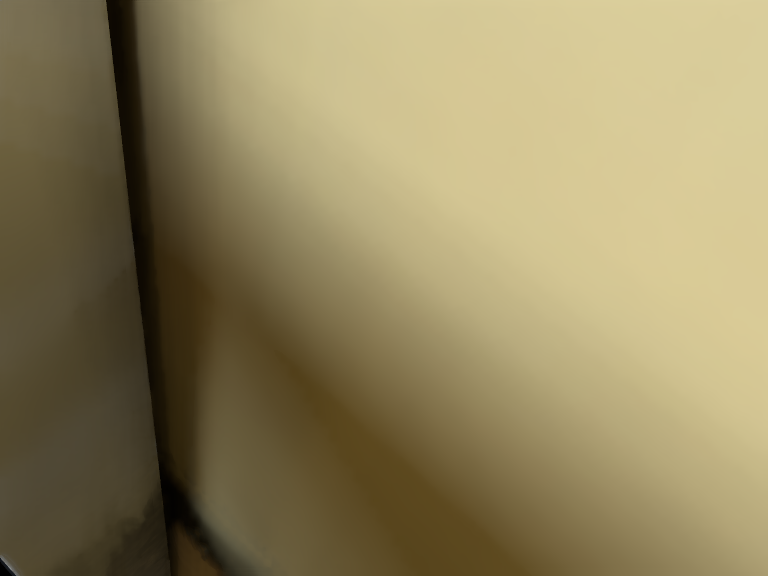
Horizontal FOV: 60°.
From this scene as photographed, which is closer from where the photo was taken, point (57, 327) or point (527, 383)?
point (527, 383)

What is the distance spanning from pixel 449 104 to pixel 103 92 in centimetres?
12.8

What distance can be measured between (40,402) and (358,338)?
17.3 centimetres

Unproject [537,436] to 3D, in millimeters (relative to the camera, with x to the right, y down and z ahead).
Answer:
(46, 44, 200)

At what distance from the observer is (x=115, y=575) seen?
0.595 m

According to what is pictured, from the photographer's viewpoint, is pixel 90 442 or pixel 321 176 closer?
pixel 321 176

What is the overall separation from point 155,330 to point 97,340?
2.04 inches

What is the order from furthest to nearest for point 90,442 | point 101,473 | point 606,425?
1. point 101,473
2. point 90,442
3. point 606,425

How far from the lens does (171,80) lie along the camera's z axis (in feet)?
0.718

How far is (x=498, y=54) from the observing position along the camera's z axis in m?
0.137

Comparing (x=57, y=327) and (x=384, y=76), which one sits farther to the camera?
(x=57, y=327)

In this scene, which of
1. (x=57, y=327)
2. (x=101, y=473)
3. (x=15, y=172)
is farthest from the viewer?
(x=101, y=473)

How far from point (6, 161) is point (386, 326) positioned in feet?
0.421

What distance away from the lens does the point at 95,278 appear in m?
0.282

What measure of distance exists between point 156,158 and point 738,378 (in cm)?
20.9

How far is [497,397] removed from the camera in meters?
0.202

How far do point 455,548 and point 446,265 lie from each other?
0.491 feet

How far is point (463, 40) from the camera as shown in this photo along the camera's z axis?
0.140 meters

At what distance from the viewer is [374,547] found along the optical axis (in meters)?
0.338

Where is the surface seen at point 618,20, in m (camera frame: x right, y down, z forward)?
(0.041, -0.047, 0.118)

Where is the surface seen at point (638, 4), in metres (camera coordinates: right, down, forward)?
(0.043, -0.048, 0.114)

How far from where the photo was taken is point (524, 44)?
0.132m

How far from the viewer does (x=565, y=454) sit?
7.72 inches
